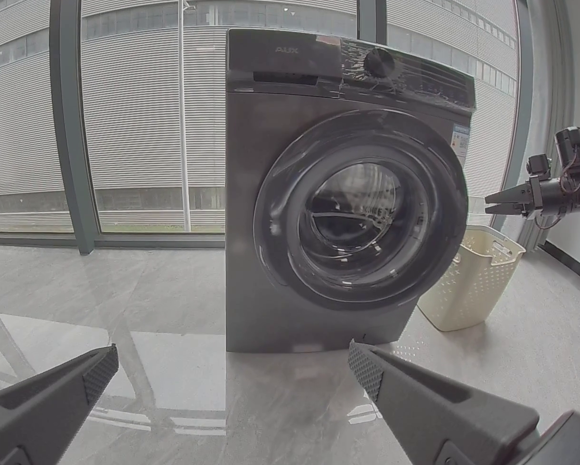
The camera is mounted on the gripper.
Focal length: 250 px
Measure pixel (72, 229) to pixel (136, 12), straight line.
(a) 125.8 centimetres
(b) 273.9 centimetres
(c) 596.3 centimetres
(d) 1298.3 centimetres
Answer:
a
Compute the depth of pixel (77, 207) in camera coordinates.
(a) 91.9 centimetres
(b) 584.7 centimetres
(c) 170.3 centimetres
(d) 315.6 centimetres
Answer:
a
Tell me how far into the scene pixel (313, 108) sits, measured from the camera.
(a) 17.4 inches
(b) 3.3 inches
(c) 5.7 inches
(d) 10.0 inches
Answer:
a
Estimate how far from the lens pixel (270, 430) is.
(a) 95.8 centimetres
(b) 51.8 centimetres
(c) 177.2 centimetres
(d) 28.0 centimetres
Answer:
b
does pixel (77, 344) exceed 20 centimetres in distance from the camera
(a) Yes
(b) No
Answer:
a
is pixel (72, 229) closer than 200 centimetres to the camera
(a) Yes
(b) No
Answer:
a
